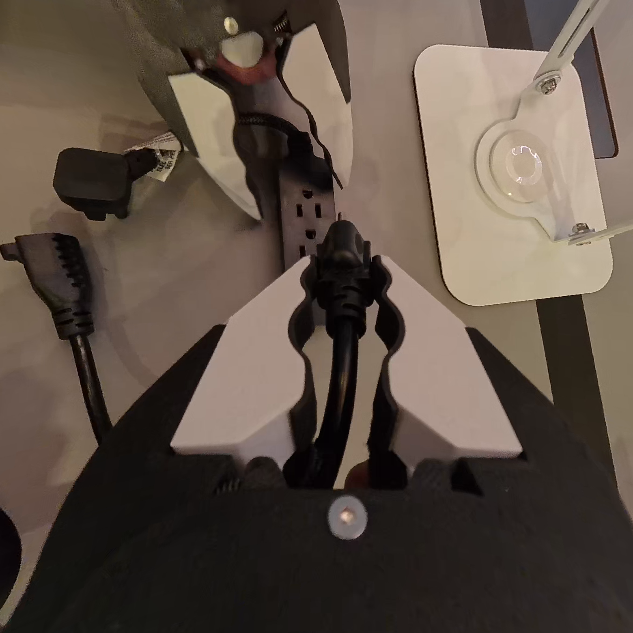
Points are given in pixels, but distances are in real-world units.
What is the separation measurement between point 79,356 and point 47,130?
157mm

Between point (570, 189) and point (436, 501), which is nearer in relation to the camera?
point (436, 501)

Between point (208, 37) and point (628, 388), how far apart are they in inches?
15.72

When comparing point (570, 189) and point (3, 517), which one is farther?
point (570, 189)

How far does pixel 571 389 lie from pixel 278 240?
274 mm

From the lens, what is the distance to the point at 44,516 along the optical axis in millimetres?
226

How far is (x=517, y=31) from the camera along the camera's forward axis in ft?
0.879

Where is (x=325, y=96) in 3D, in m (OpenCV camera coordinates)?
(0.006, -0.124, 0.174)

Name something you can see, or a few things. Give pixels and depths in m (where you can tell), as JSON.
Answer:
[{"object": "desk", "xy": [166, 324], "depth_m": 0.235}, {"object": "clear bracket", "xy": [521, 164]}, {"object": "boxy black plug", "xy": [91, 181], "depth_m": 0.191}, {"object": "power strip", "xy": [305, 215], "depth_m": 0.221}]

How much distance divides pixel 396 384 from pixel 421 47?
31.7cm

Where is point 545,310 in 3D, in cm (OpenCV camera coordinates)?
(19.9, -0.6, 26.4)

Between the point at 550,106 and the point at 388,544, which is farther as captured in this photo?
the point at 550,106

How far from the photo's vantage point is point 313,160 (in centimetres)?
22.3

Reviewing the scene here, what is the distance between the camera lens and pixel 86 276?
21.8 centimetres

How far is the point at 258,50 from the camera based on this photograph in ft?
0.581

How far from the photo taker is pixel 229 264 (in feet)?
0.786

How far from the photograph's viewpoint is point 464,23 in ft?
0.862

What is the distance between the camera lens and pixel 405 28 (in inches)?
10.13
